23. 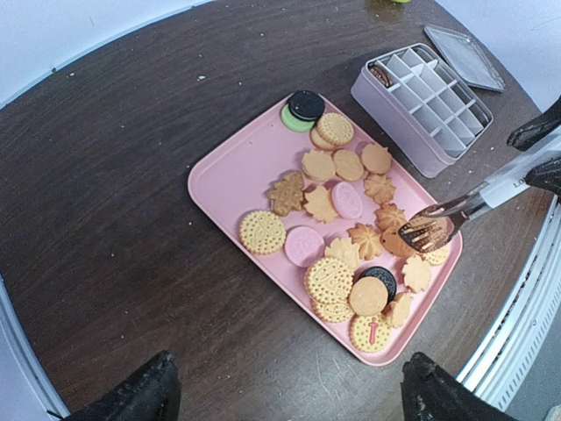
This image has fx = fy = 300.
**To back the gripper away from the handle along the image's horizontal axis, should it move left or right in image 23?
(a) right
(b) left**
b

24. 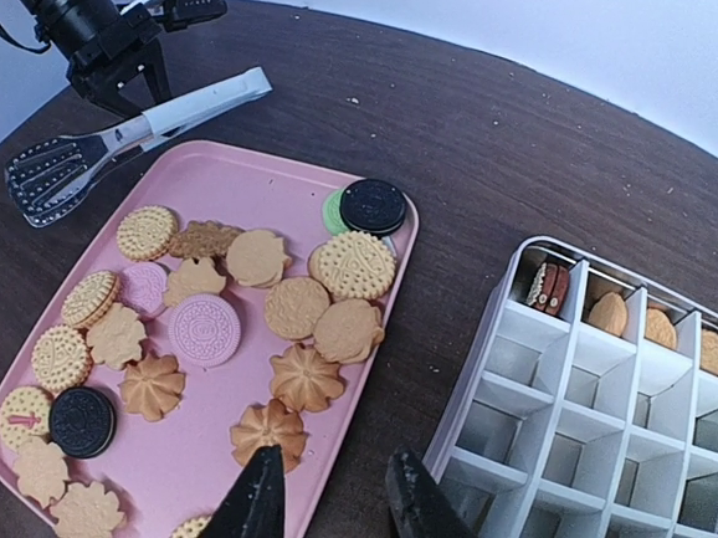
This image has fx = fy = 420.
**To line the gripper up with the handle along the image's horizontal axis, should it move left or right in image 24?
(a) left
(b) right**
a

